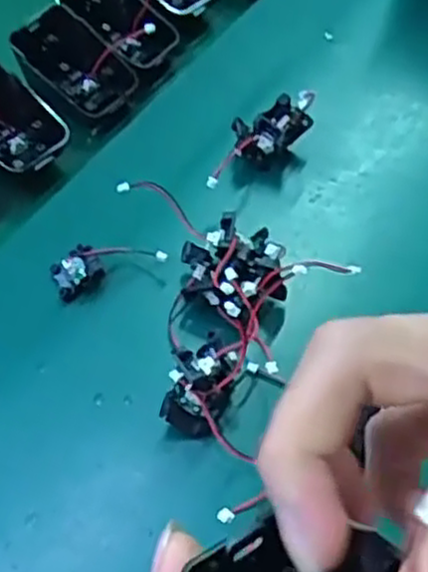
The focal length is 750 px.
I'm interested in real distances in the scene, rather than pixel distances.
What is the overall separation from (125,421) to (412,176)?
0.670 feet

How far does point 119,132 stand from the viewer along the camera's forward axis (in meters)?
0.436

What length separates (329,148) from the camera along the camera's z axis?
0.411 m

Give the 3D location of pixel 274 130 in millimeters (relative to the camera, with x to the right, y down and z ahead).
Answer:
(30, -79, 388)

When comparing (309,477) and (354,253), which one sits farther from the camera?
(354,253)

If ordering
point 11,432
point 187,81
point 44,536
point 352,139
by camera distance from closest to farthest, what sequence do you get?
point 44,536
point 11,432
point 352,139
point 187,81

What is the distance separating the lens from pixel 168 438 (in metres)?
0.306

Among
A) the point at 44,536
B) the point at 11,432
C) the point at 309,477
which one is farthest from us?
the point at 11,432

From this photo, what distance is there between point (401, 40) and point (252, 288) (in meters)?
0.225

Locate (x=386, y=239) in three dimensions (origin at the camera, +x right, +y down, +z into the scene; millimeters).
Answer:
(86, -23, 381)

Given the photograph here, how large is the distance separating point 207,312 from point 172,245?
37 mm

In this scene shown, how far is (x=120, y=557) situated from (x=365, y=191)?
22.2 cm

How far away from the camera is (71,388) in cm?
32.3

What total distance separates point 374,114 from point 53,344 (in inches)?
8.60

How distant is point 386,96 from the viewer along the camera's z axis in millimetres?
433

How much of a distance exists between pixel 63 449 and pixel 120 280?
0.087 metres

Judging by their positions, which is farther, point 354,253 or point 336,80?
point 336,80

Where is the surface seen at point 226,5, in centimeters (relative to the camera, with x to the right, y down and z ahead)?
(0.8, -18.8, 51.6)

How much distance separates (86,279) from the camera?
1.133 feet

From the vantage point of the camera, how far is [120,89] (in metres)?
0.447

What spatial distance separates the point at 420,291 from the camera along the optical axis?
0.377 meters

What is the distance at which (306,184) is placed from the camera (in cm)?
39.5

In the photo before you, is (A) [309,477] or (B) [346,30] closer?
(A) [309,477]
